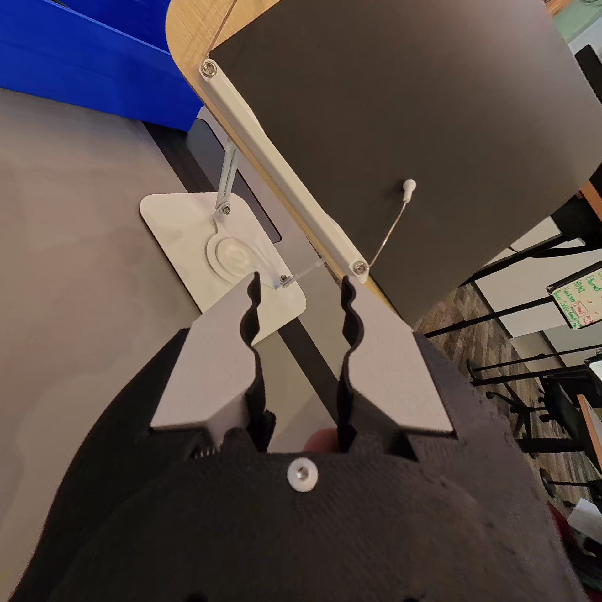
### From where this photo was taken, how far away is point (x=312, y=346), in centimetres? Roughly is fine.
38

